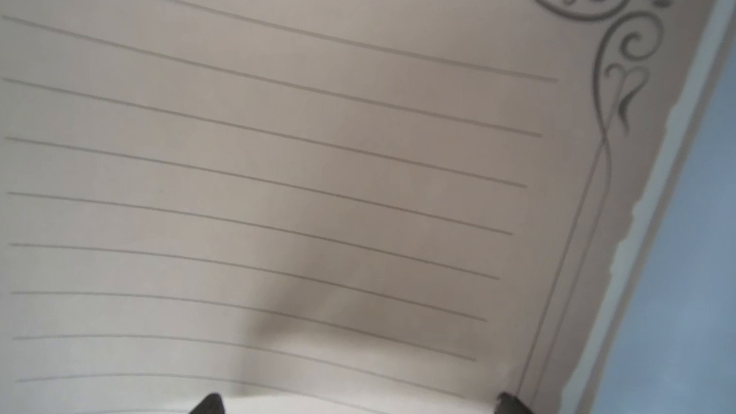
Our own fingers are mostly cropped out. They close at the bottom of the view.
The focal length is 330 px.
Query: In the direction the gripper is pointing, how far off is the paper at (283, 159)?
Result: Around 0.023 metres forward.
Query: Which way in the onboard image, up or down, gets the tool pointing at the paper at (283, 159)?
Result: Needs to go up.
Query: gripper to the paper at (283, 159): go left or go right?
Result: It's left for the paper at (283, 159).
